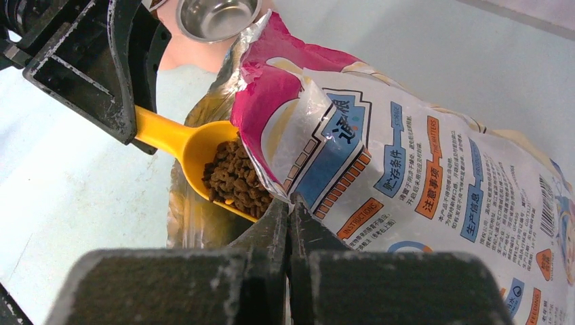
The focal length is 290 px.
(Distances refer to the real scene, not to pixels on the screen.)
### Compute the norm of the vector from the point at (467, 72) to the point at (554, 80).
100 millimeters.

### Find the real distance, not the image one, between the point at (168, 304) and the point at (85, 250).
475 millimeters.

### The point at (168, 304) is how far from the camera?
31 millimeters.

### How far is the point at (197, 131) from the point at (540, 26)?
472 millimeters.

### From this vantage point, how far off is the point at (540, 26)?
389 millimeters.

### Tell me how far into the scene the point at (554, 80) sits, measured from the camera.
363 millimeters.

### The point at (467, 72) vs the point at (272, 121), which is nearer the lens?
The point at (272, 121).

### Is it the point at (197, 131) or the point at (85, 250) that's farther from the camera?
The point at (85, 250).

